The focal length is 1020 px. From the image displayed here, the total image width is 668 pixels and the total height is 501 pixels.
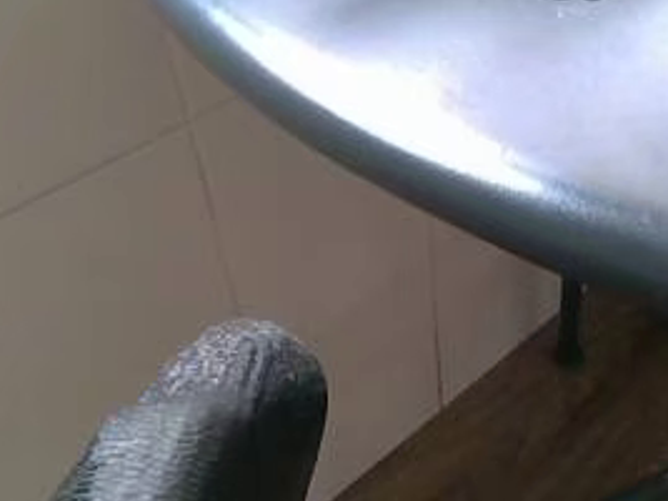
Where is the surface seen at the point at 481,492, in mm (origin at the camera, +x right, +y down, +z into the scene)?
(133, 219, 910)

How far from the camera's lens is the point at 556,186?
0.637ft

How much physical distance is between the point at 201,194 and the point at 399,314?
0.27m

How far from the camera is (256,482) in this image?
8.2cm

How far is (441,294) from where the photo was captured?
0.93m

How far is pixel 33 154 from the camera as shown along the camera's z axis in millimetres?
595

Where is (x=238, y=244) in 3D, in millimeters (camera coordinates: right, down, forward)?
(-63, -4, 730)

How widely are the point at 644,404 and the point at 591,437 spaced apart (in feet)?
0.22

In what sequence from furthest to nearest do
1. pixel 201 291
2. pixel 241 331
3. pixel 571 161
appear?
pixel 201 291 → pixel 571 161 → pixel 241 331

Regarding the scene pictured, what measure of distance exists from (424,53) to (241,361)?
155 mm

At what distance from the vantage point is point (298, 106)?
0.24 meters

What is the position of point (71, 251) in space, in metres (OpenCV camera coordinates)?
(-0.152, 0.001, 0.641)

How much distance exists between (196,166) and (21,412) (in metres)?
0.19

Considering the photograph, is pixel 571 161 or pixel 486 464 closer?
pixel 571 161

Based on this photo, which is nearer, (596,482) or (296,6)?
(296,6)

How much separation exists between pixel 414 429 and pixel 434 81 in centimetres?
79.9

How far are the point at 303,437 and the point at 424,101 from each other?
13.5 cm

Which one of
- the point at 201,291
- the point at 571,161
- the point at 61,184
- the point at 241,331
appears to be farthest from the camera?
the point at 201,291

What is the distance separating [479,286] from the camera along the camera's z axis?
959 millimetres

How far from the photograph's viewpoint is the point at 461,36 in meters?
0.24

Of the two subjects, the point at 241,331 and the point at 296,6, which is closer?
the point at 241,331

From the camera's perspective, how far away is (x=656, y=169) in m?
0.19

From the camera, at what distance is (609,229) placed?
0.18m
